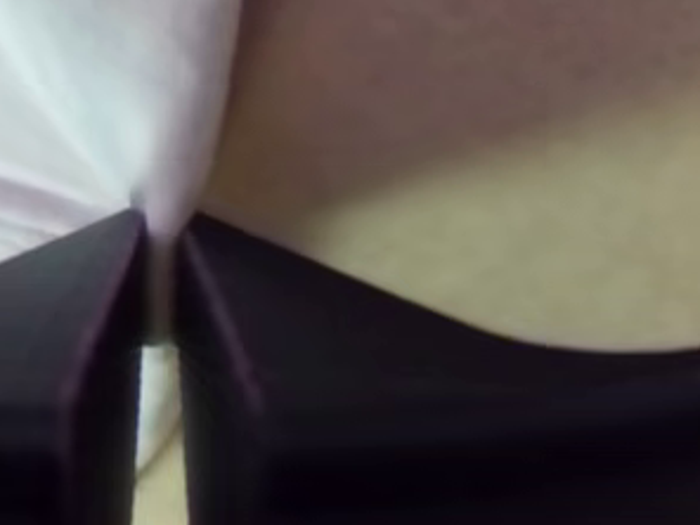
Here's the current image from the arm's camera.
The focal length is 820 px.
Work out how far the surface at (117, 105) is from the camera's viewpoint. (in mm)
97 mm or so.
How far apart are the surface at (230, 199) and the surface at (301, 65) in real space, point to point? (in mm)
Estimated: 25 mm.
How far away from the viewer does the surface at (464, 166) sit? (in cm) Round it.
Its depth is about 11 cm.
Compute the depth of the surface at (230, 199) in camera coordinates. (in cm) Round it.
I'd estimate 11 cm.
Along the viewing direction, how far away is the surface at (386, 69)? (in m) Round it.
It's roughly 0.10 m from the lens.
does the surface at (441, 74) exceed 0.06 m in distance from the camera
yes
